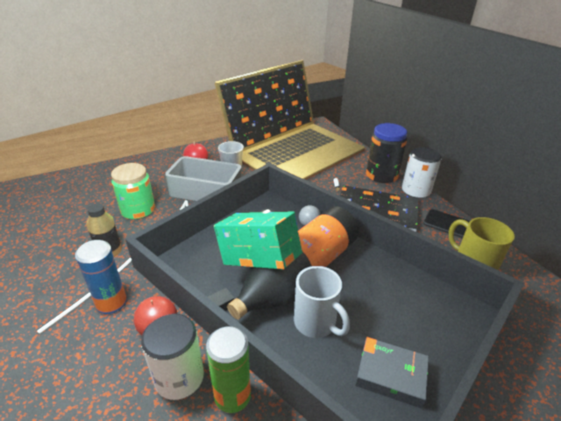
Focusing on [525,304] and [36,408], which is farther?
[525,304]

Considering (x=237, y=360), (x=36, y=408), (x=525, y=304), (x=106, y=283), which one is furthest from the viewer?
(x=525, y=304)

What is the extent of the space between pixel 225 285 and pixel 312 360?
222 millimetres

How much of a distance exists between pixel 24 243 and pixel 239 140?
59.6 centimetres

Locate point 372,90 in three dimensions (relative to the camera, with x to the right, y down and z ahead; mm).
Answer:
(296, -387, 1265)

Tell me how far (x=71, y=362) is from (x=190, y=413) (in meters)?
0.216

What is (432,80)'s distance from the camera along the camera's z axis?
104.0 centimetres

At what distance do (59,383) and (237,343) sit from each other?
307mm

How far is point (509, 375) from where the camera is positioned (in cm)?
61.2

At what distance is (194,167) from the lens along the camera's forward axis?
1.035 metres

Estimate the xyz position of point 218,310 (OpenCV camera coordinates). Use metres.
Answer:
(-0.097, 0.156, 0.612)

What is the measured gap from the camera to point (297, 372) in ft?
1.739

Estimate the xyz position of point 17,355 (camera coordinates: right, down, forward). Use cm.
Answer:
(-42.0, 23.2, 62.5)

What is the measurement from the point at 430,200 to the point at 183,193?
62.4 cm

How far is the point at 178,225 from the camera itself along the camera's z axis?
2.678 feet

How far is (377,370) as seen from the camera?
58.5 cm

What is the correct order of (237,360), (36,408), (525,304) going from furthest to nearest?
(525,304) > (36,408) > (237,360)

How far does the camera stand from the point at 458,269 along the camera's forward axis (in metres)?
0.732

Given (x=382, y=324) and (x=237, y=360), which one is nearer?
(x=237, y=360)

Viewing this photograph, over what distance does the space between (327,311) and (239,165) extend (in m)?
0.501

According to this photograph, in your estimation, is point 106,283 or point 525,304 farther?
point 525,304

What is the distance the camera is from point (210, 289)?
29.08 inches

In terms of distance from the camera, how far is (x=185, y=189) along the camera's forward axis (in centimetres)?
96.1
